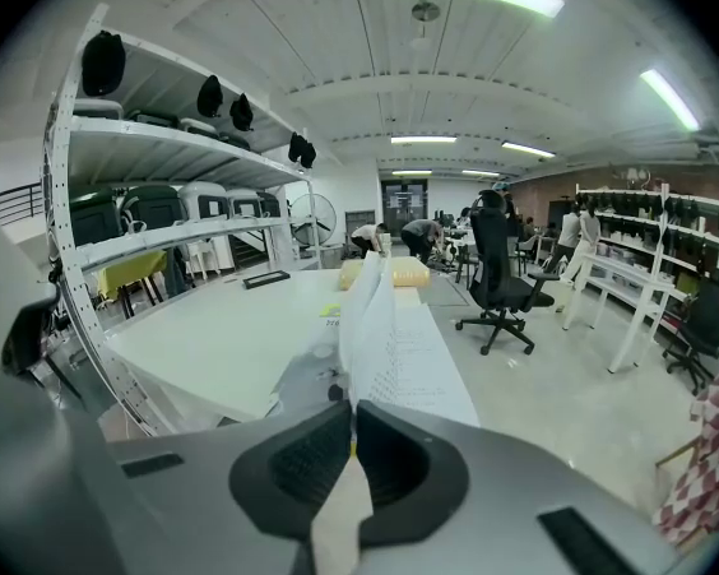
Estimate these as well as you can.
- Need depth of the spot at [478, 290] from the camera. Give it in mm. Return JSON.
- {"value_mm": 1301}
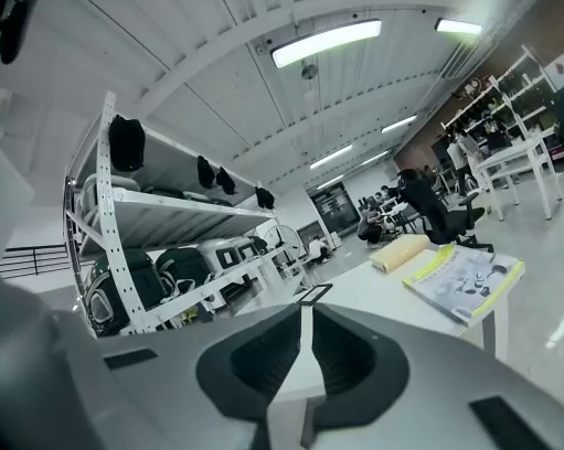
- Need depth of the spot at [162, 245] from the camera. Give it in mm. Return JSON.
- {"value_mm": 1163}
